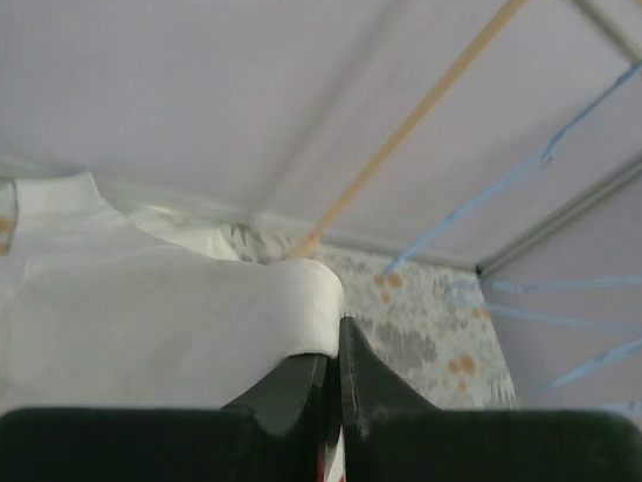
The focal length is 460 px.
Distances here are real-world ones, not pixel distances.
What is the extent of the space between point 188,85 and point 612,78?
0.612 metres

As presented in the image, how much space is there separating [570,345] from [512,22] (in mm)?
649

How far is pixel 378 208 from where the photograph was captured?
86.2 centimetres

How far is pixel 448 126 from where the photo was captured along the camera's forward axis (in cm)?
70.8

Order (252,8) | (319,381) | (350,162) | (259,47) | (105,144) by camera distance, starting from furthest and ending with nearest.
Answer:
1. (350,162)
2. (105,144)
3. (259,47)
4. (252,8)
5. (319,381)

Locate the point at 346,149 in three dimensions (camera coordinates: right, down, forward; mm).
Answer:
(41, -144, 721)

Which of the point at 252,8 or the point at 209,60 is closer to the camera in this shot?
the point at 252,8

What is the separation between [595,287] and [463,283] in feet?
0.884

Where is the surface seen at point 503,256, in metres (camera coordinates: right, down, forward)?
(0.436, 0.038, 1.063)

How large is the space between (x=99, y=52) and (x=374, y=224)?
54.4cm

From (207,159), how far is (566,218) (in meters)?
0.739

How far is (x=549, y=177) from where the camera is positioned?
0.854 m

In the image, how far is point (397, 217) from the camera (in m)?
0.894

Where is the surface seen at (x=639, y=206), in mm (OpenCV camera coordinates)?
(604, -66, 829)

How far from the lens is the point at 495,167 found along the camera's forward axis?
2.649 feet

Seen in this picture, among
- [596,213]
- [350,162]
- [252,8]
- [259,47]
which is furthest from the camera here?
[596,213]

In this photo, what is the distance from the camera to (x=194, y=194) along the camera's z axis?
76.1 centimetres

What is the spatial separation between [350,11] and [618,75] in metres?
0.431

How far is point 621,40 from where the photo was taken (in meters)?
0.606

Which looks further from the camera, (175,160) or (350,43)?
(175,160)

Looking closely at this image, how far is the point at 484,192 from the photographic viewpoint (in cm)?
82.8

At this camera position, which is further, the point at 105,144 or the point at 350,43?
the point at 105,144

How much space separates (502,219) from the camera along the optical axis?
0.957 metres
